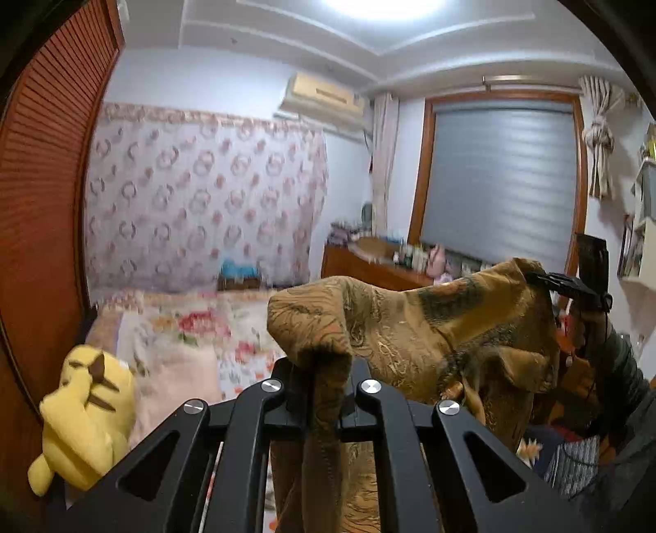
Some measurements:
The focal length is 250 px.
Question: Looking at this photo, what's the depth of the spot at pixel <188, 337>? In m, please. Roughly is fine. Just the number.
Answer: 1.01

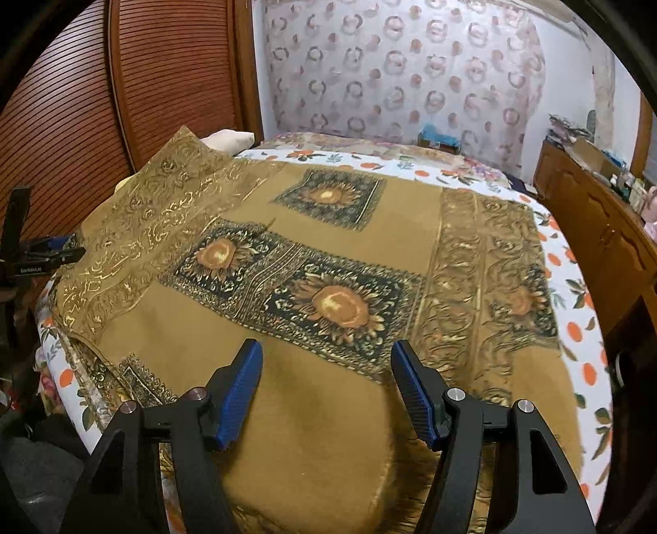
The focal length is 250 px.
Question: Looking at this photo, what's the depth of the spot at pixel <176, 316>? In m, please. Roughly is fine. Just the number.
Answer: 0.15

